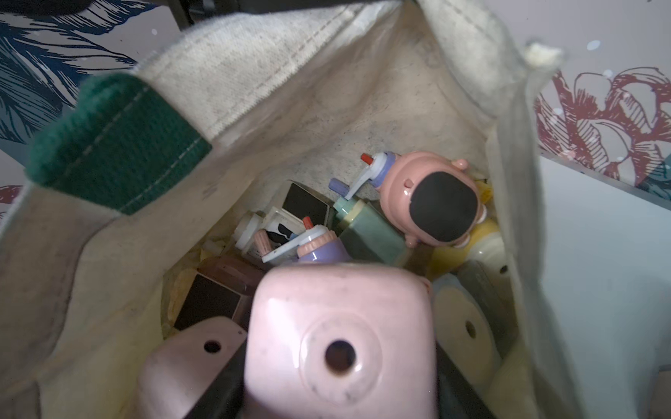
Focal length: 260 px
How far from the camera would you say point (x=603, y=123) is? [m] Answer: about 0.333 m
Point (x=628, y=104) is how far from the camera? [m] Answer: about 0.306 m
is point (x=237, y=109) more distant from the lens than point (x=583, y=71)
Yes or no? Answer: no
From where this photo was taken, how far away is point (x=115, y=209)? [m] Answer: about 0.100 m
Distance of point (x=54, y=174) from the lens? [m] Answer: about 0.078 m
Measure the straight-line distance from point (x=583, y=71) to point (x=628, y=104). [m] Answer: about 0.064 m
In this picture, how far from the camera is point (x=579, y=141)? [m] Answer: about 0.363 m
